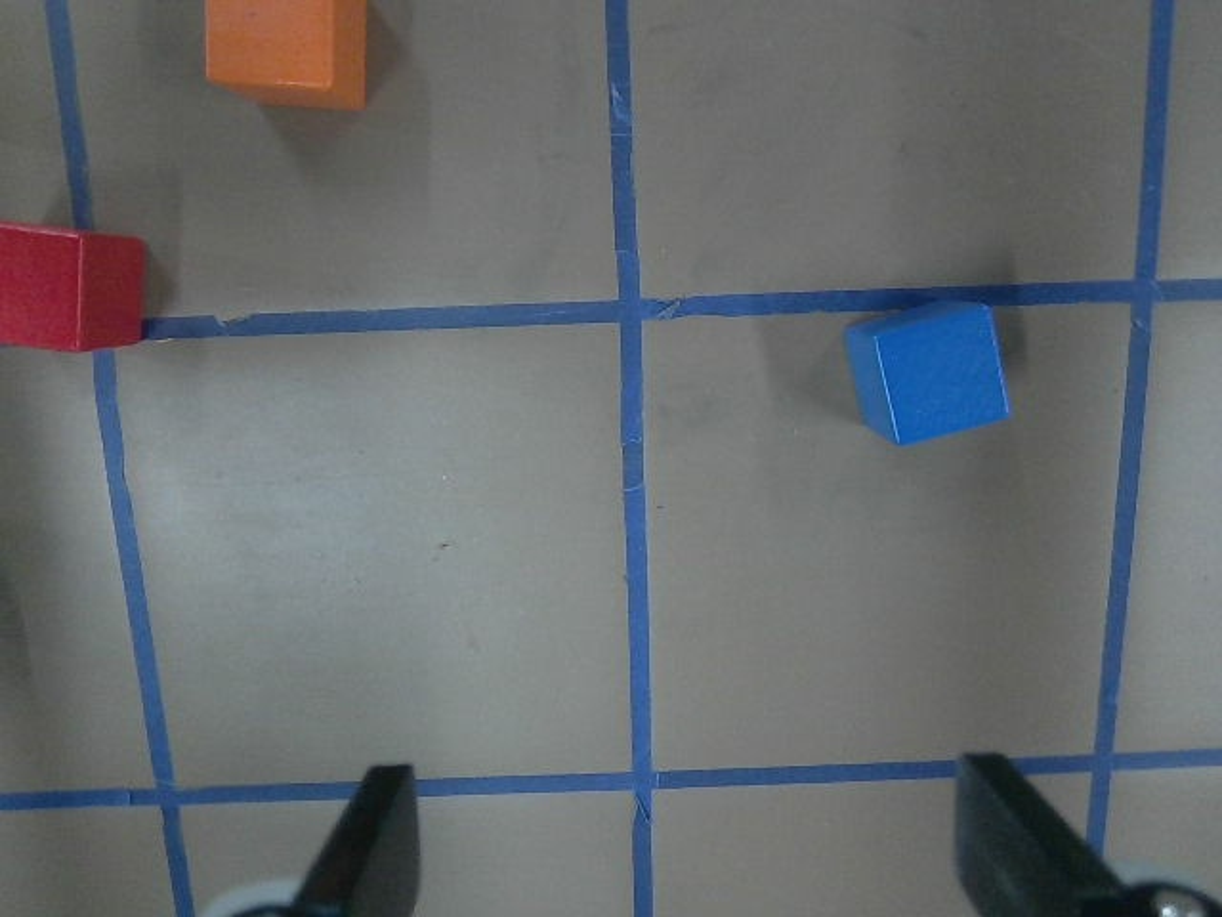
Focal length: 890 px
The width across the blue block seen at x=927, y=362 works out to 6 cm.
